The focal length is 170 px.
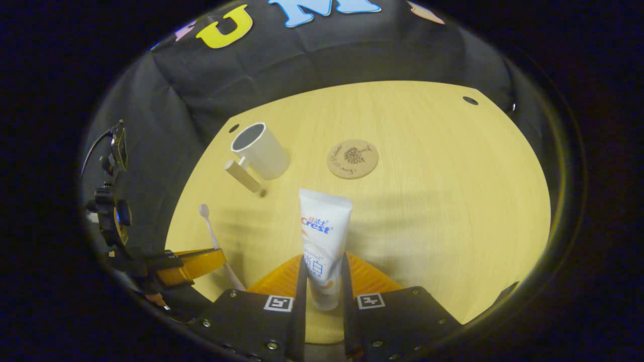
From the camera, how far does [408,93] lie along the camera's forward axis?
1.143 ft

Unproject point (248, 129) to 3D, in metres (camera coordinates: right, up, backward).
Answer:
(-0.143, 0.122, -0.272)

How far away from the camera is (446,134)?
0.239 m

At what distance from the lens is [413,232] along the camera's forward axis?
183 millimetres

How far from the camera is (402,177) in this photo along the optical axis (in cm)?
23.1

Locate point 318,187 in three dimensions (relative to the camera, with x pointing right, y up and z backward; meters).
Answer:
(-0.006, -0.004, -0.270)

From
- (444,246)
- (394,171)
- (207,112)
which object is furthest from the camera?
(207,112)

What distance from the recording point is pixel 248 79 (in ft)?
1.715

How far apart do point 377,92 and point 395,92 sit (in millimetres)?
55

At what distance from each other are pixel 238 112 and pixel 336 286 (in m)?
0.907

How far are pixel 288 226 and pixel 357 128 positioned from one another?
0.260 m

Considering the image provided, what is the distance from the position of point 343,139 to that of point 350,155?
0.059 m

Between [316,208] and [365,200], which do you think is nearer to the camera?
[316,208]

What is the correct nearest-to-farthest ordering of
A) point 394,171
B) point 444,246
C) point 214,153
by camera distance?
1. point 444,246
2. point 394,171
3. point 214,153

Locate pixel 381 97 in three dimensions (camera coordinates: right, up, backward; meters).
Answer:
(0.167, 0.283, -0.370)

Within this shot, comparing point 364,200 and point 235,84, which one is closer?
point 364,200

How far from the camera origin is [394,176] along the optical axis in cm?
23.6

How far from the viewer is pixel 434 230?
17.2 cm

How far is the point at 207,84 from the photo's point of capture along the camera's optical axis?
51.2cm

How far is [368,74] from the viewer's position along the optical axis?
442mm

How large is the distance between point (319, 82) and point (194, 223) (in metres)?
0.704

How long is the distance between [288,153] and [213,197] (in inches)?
9.40

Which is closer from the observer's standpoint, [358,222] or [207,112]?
[358,222]
